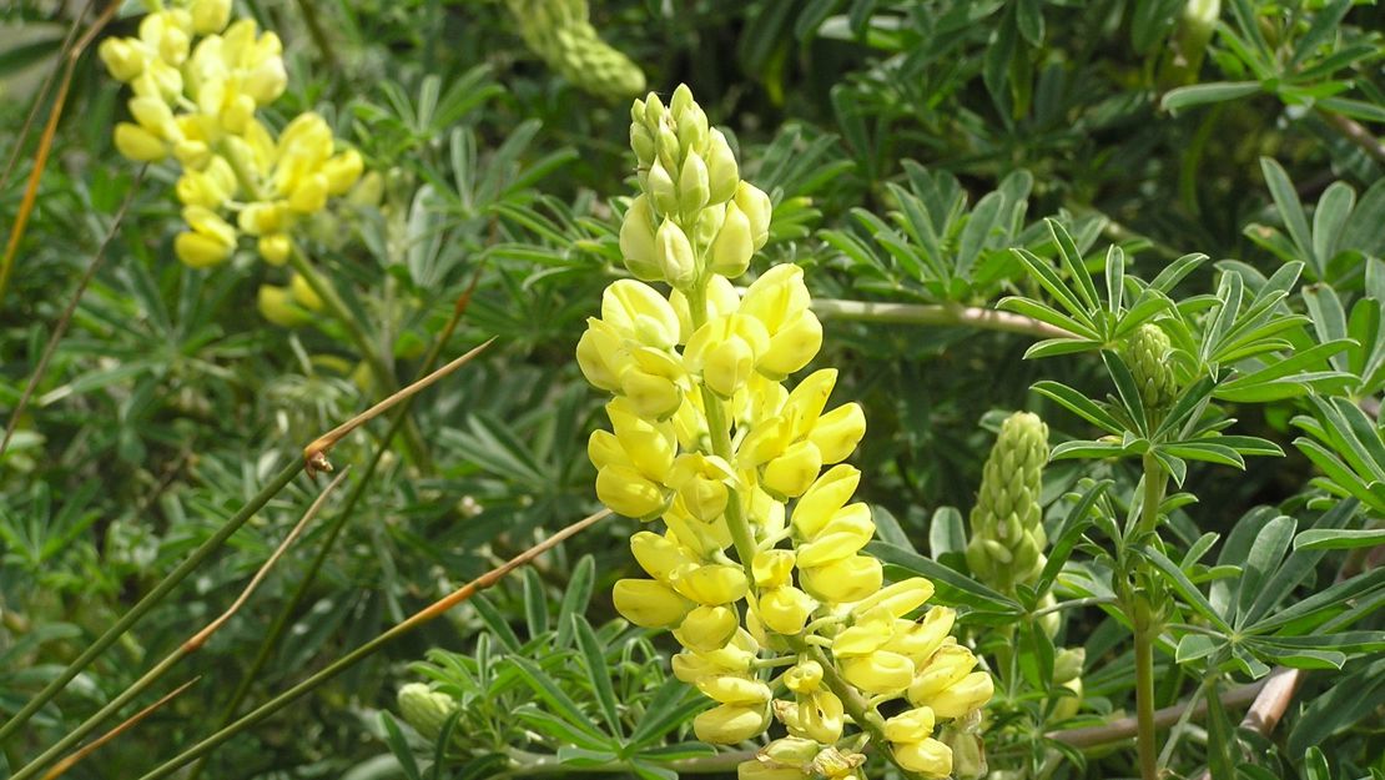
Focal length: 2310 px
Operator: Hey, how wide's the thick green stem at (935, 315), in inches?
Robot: Close to 0.3 in.
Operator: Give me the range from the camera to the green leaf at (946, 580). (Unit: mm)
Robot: It's roughly 709 mm from the lens.
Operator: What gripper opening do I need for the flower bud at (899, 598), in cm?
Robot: Around 0.9 cm, I'd say.
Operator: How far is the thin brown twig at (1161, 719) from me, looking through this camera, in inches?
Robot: Approximately 29.0 in.
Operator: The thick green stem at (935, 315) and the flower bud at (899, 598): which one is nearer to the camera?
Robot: Should be the flower bud.
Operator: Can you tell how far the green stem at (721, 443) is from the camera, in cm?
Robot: About 61.8 cm.
